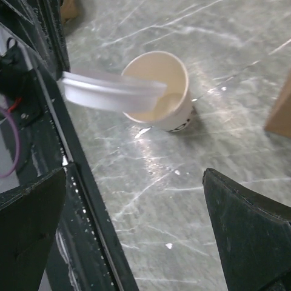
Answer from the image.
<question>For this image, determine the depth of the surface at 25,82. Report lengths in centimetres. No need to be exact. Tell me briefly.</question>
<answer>In camera coordinates, the surface at 25,82 has a depth of 50 centimetres.</answer>
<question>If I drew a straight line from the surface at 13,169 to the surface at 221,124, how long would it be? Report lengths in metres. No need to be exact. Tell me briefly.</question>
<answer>The surface at 13,169 and the surface at 221,124 sit about 0.41 metres from each other.</answer>
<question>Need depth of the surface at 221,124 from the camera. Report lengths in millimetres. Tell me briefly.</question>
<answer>The surface at 221,124 sits 347 millimetres from the camera.</answer>
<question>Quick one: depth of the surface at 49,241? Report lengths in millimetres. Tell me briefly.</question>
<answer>The distance between the lens and the surface at 49,241 is 123 millimetres.</answer>
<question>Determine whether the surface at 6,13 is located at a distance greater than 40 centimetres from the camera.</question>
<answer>nope</answer>
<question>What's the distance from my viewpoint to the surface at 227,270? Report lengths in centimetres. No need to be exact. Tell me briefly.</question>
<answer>Relative to the camera, the surface at 227,270 sits at a depth of 11 centimetres.</answer>
